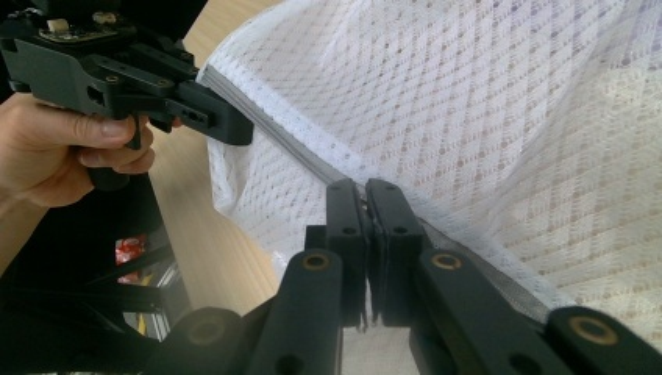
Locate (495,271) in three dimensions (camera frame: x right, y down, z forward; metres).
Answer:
(0.053, 0.027, 0.108)

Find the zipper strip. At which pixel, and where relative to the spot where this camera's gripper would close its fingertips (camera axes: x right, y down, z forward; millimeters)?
(288,144), offset (-26, -24, 27)

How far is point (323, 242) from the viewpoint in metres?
0.084

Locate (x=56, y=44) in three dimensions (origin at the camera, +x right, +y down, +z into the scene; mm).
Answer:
(-114, -59, 140)

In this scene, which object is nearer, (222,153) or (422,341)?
(422,341)

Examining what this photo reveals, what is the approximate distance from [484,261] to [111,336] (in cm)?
48.9

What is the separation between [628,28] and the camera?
0.113m

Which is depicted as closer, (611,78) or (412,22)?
(611,78)

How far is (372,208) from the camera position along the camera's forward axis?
89 millimetres

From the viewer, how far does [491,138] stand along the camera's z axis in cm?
13.7

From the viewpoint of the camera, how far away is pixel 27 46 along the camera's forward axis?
5.29 inches

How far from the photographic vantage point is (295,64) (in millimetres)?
162

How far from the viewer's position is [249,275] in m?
0.208

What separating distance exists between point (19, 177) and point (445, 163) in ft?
0.722

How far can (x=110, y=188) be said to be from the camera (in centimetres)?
22.1

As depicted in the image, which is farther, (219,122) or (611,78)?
(219,122)

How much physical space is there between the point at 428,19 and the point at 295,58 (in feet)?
0.231

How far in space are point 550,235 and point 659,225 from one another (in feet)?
0.087
